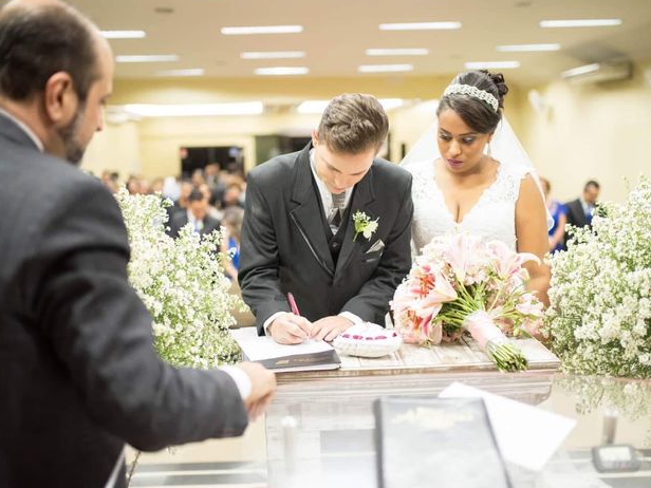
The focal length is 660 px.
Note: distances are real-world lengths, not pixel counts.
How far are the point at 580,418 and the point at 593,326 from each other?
0.37 m

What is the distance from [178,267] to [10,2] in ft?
2.98

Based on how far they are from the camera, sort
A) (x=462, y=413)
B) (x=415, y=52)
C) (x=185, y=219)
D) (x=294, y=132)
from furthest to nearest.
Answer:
(x=294, y=132)
(x=415, y=52)
(x=185, y=219)
(x=462, y=413)

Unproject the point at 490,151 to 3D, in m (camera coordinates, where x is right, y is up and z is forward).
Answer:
(0.79, 0.44, 3.16)

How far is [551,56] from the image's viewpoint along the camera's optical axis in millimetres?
15741

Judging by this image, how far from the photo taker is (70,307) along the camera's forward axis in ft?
3.12

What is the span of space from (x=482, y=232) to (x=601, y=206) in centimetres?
75

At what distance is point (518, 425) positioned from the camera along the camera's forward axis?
56.5 inches

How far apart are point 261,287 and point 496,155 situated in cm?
138

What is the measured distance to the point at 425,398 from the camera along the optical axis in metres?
1.41

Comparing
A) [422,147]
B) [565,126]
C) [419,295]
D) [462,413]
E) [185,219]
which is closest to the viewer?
[462,413]

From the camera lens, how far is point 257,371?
1288 millimetres

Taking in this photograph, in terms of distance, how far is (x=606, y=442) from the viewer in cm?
147

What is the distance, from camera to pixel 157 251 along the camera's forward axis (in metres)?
1.77

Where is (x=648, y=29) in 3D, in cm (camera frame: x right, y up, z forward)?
(579, 386, 1183)

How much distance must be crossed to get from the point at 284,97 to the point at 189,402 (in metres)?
20.4

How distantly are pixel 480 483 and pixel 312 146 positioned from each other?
1711mm

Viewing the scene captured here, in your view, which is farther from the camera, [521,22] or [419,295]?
[521,22]

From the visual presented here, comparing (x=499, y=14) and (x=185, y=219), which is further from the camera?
(x=499, y=14)

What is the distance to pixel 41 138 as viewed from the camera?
1080 mm

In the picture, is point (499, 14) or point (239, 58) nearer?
point (499, 14)

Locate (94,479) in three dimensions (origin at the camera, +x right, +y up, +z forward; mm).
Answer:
(-392, -399, 1124)

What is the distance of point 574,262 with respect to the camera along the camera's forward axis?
2009 mm
